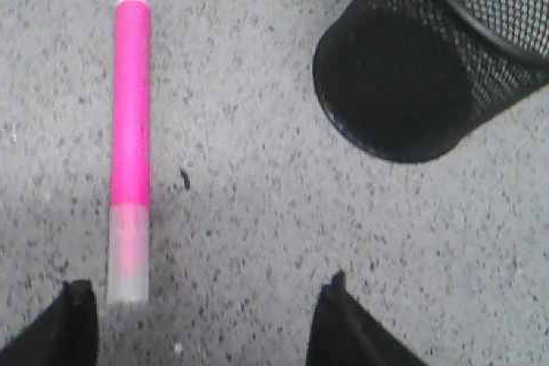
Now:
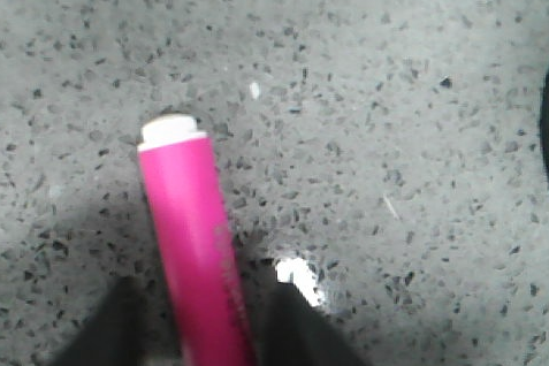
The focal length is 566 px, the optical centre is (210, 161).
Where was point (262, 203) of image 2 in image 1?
[169, 54]
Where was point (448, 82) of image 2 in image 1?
[271, 29]
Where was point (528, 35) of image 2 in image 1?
[314, 20]
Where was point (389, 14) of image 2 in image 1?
out of view
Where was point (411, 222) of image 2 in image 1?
[241, 83]
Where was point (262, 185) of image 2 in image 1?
[171, 47]
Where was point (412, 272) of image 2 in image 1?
[237, 105]
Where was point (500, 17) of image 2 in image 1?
[301, 10]
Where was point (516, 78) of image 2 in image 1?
[305, 36]
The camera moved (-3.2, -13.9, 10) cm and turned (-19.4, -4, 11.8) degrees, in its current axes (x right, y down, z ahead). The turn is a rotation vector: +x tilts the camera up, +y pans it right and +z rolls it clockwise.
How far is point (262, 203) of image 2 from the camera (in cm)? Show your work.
Same point in image 1: (169, 54)
Lens distortion: small
Without the rotation = (169, 54) rotated by (19.4, 4, -11.8) degrees = (161, -156)
Shift in y = -156 - 203 = -359 px
Pixels from centre = -156 - 161 = -317 px
Depth = (focal length * move down - pixels from centre * move ahead) / shift = (566 * (-13.9) - (-317) * 10) / (-359) = (-7867.4 - (-3170)) / (-359) = -4697.4 / (-359) = 13.1 cm
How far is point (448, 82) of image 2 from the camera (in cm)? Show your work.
Same point in image 1: (271, 29)
Lens distortion: small
Without the rotation = (271, 29) rotated by (19.4, 4, -11.8) degrees = (269, -218)
Shift in y = -218 - 82 = -300 px
Pixels from centre = -218 - 161 = -379 px
Depth = (focal length * move down - pixels from centre * move ahead) / shift = (566 * (-13.9) - (-379) * 10) / (-300) = (-7867.4 - (-3790)) / (-300) = -4077.4 / (-300) = 13.6 cm
